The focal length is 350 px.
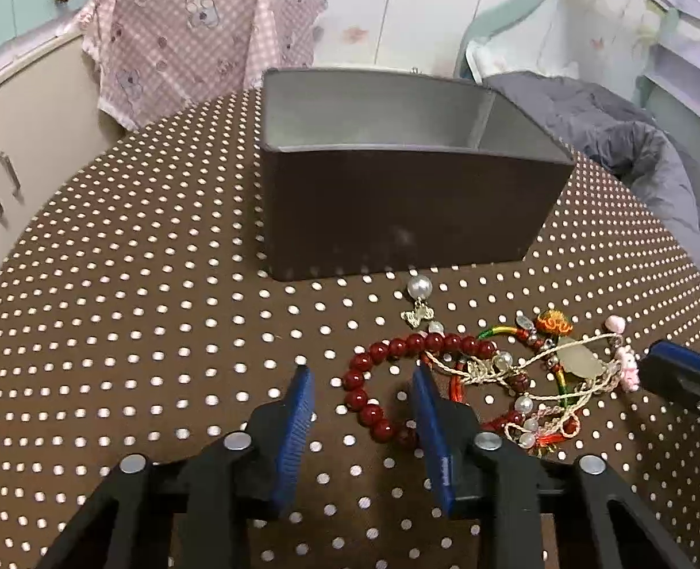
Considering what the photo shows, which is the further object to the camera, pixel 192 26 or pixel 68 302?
pixel 192 26

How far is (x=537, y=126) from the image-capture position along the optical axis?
0.159 meters

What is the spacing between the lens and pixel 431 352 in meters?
0.138

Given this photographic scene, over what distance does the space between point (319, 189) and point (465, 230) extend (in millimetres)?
72

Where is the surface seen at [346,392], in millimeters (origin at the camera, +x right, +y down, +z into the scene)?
(-1, 40, 128)

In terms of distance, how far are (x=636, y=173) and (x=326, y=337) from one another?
112.3 cm

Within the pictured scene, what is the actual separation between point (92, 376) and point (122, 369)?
0.051ft

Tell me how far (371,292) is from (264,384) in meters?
0.063

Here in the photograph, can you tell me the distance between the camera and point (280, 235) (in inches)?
5.39

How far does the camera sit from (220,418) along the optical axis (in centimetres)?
11.5

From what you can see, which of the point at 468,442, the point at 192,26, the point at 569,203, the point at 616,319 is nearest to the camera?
the point at 468,442

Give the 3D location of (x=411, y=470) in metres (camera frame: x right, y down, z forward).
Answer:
(0.021, 0.065, 0.111)

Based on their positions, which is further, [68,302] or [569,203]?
[569,203]

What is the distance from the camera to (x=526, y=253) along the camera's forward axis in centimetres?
18.2

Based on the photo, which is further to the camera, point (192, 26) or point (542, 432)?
point (192, 26)

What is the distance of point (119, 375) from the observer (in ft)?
0.389

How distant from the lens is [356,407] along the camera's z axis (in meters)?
0.122

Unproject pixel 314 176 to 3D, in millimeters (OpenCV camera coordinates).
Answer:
(-12, -37, 118)

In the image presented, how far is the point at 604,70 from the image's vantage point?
1256 millimetres

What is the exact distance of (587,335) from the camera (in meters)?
0.157

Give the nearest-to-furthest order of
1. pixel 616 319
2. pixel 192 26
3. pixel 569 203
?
pixel 616 319
pixel 569 203
pixel 192 26

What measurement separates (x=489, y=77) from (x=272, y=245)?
1399mm

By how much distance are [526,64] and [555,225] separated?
163.4 centimetres
